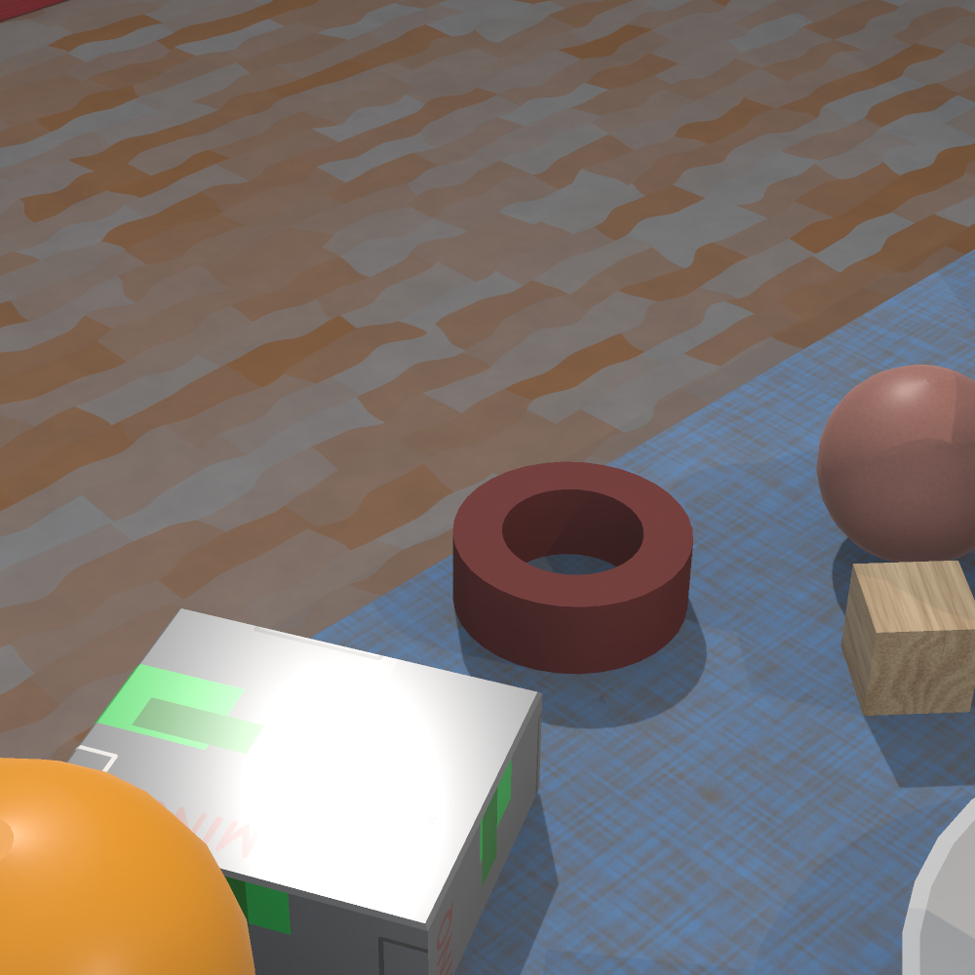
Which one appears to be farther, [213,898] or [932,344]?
[932,344]

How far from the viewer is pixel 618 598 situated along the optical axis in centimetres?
43.5

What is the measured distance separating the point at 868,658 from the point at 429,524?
1419 mm

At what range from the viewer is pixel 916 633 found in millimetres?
420

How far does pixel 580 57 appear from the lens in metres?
2.679

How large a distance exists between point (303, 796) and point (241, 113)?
7.340 feet

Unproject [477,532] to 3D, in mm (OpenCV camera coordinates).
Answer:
(-2, 10, 453)

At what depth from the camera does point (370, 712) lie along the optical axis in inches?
15.44

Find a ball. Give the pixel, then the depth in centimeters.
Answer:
(903,464), 44.7 centimeters

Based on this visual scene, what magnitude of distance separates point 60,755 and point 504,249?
0.893 metres

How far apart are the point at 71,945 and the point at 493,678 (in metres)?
0.165

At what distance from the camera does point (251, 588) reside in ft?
5.778

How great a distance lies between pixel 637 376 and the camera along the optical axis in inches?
80.46

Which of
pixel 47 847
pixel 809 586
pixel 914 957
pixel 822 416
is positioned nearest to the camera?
pixel 47 847

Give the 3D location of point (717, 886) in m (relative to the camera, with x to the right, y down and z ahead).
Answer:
(0.045, 0.078, 0.393)

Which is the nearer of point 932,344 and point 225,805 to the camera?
point 225,805

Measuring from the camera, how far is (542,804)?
41.1 cm

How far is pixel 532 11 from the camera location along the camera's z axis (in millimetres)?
2803
